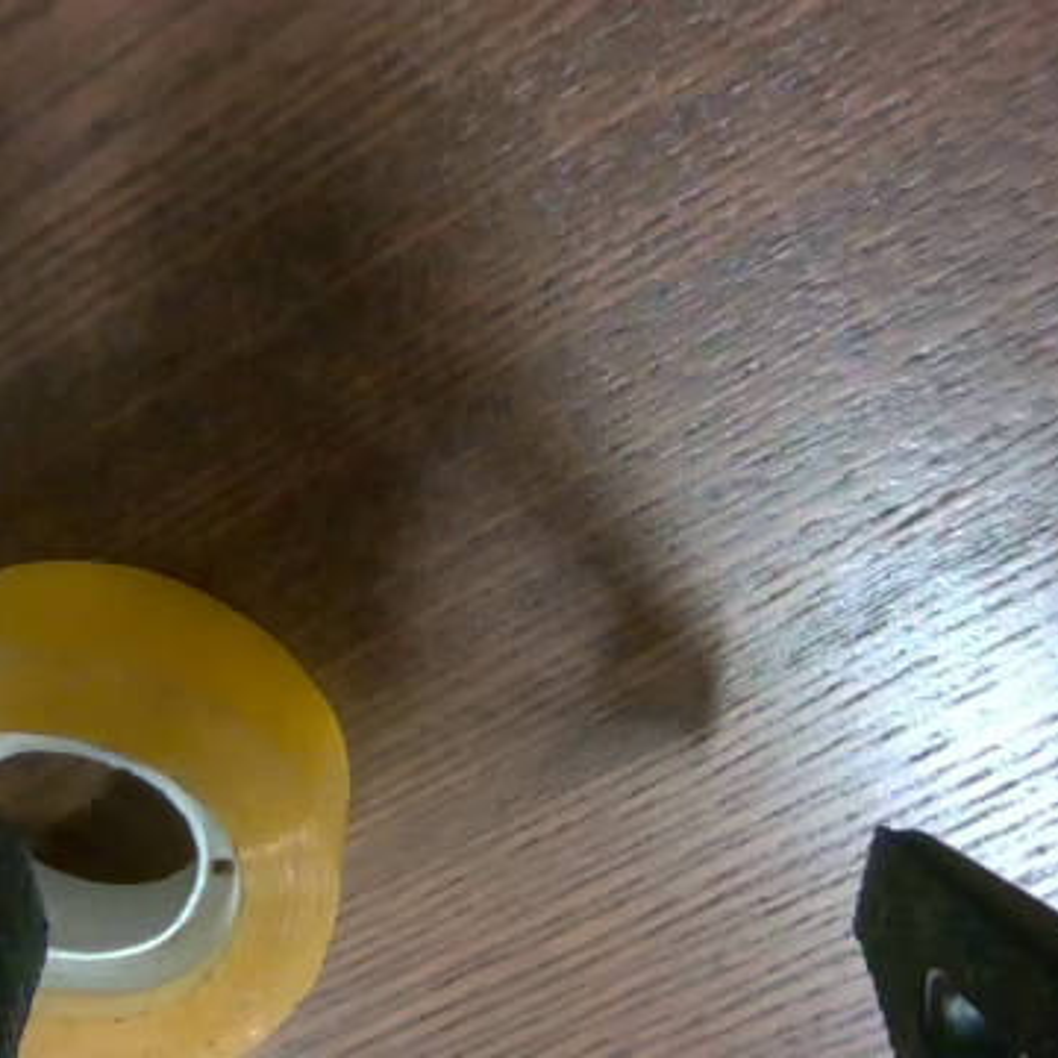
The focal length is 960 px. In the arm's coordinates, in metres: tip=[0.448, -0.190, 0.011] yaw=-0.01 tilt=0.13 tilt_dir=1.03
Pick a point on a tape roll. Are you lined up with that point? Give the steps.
Tape roll: pixel (72, 650)
Going straight down, the gripper lands at: (447, 764)
Offset right in the picture ≈ -0.035 m
Offset up in the picture ≈ 0.025 m
Picture right, in the arm's axes = (cos(yaw), sin(yaw)) = (cos(-0.01), sin(-0.01)) = (1.000, -0.010)
Picture up, in the arm's axes = (-sin(yaw), cos(yaw)) = (0.010, 1.000)
Move = offset right × picture right + offset up × picture up = -0.035 × (1.000, -0.010) + 0.025 × (0.010, 1.000) = (-0.035, 0.025) m
New position = tip + move = (0.448, -0.190) + (-0.035, 0.025) = (0.413, -0.165) m
Length of the move = √((-0.035)² + 0.025²) = 0.043 m
Lined up (within 0.02 m)? 0.043 ≥ 0.02, so no
